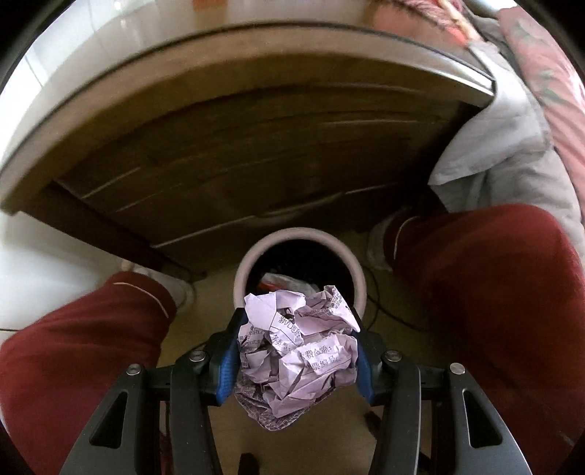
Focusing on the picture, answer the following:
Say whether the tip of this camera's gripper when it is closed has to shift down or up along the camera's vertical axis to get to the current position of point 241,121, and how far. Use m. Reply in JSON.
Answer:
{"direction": "up", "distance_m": 0.108}

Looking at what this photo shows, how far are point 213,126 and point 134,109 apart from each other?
0.048m

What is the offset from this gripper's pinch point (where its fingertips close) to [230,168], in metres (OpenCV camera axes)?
(-0.047, -0.097, 0.022)

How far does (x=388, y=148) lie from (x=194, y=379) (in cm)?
23.0

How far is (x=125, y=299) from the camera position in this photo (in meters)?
0.266

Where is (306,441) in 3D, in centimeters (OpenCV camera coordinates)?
(3.5, 49.4, 43.8)

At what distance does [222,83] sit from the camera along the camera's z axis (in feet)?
0.237

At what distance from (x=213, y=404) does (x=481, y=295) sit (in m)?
0.233

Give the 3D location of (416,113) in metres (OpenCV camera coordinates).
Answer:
(0.097, -0.110, 0.133)

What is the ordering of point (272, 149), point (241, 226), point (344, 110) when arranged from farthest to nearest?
point (241, 226) > point (272, 149) > point (344, 110)

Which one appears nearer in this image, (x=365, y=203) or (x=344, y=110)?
(x=344, y=110)

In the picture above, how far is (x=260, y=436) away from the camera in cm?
42.9

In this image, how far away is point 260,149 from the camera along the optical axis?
0.142 meters

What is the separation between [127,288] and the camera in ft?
0.969

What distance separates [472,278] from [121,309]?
0.434 m

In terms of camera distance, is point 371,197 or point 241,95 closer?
point 241,95

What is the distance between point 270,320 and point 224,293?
0.453 m

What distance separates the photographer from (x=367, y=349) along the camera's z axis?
0.264ft

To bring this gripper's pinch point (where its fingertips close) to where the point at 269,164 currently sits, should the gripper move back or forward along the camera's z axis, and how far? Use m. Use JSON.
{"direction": "forward", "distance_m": 0.036}

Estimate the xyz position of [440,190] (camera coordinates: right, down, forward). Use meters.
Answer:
(0.220, -0.094, 0.276)

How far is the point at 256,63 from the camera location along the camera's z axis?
0.067m

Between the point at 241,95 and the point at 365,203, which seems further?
the point at 365,203

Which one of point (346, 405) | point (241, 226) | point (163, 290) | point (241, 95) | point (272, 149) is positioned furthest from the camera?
point (346, 405)

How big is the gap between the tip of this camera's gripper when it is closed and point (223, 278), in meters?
0.420

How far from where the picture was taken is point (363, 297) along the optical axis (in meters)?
0.298

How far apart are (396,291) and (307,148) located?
1.633 feet

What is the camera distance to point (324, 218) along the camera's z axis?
1.189ft
